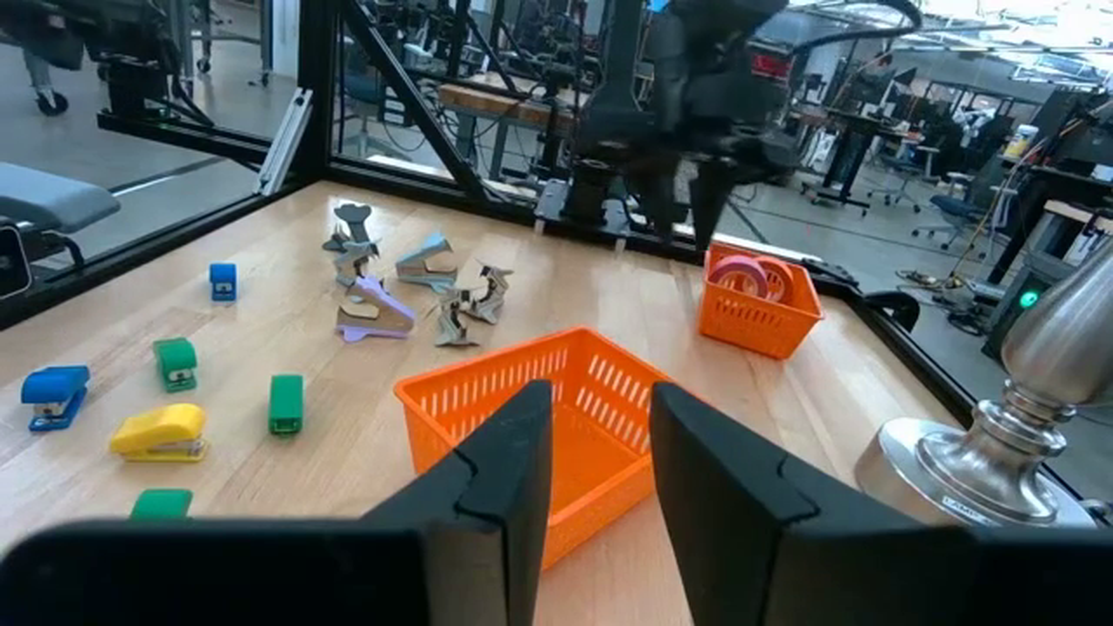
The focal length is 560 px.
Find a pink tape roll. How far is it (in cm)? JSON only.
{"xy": [736, 272], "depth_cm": 58.3}
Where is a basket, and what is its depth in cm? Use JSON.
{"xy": [752, 322], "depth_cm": 52.6}
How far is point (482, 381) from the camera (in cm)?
32.2
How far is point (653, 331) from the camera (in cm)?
53.5
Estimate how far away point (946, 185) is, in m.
3.806
